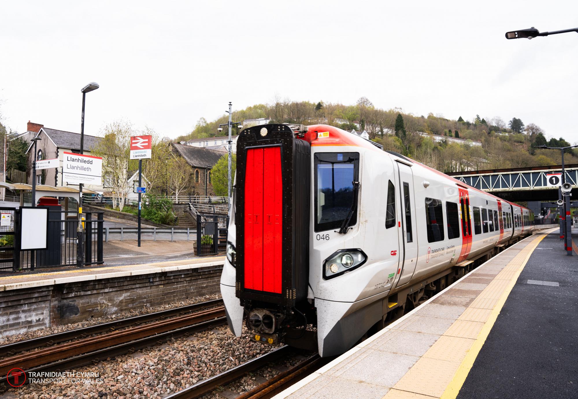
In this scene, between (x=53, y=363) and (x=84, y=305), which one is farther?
(x=84, y=305)

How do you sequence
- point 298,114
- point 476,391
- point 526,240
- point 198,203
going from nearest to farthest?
point 476,391
point 526,240
point 198,203
point 298,114

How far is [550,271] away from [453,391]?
10.3 metres

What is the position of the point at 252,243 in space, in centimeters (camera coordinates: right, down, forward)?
(-45, 54, 475)

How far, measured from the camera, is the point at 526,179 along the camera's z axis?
41.2m

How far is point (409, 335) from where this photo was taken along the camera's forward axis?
507 cm

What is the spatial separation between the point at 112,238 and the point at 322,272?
2004 cm

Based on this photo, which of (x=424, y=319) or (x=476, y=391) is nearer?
(x=476, y=391)

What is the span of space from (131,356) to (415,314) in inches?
186

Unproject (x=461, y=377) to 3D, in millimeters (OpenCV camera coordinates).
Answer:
(1705, 1759, 3785)

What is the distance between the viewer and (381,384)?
11.9 ft

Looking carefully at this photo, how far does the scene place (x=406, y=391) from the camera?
11.4 ft

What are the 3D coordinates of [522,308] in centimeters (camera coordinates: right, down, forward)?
(414, 192, 677)

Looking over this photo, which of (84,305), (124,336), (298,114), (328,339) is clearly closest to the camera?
(328,339)

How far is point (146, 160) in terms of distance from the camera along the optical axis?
3816 cm

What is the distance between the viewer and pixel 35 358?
5754 mm

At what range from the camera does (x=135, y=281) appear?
9.34 meters

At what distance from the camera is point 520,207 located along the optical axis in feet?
91.7

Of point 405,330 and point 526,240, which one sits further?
point 526,240

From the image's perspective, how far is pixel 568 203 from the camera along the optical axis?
20.0 m

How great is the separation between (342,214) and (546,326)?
3815 mm

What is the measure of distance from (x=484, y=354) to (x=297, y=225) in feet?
8.65

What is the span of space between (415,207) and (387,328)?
6.84 ft
